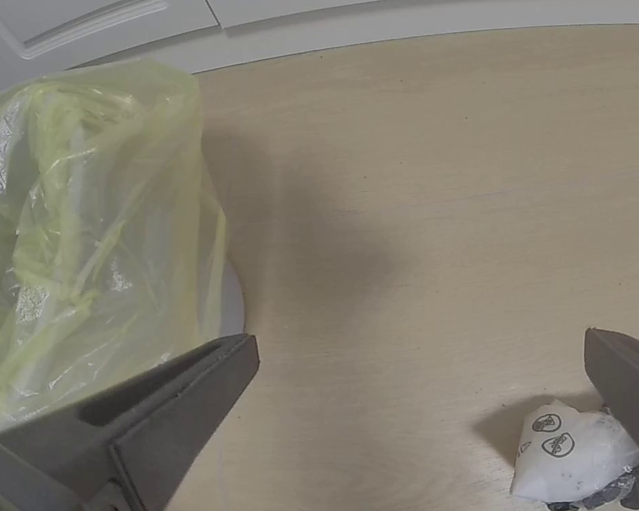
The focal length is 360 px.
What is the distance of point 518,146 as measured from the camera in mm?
347

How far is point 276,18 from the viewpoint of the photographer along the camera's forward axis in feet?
1.328

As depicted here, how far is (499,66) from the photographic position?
0.379 meters

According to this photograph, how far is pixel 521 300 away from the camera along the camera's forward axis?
0.311 m

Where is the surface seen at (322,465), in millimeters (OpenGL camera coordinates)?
(-5, -198, -329)

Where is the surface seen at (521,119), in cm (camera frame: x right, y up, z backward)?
(23.7, 15.5, -35.4)

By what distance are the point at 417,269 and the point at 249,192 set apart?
215 millimetres

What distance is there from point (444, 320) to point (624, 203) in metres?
0.241

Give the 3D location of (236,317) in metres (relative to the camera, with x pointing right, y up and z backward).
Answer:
(-0.084, -0.064, -0.377)

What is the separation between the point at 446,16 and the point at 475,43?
58 millimetres

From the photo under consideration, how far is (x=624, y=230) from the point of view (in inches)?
11.43

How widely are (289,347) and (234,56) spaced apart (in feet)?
1.326

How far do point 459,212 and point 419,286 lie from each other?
3.48 inches

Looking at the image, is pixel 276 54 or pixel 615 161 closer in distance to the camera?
pixel 615 161

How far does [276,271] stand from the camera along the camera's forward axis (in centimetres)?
39.0

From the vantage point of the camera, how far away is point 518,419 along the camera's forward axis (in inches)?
11.37

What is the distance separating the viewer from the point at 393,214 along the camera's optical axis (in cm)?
37.0

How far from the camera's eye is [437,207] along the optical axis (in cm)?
35.8

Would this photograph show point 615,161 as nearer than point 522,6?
Yes

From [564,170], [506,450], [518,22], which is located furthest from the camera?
[518,22]

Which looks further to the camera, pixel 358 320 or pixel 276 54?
pixel 276 54

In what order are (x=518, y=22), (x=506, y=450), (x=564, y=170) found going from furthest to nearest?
(x=518, y=22) → (x=564, y=170) → (x=506, y=450)

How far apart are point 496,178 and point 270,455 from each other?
365mm
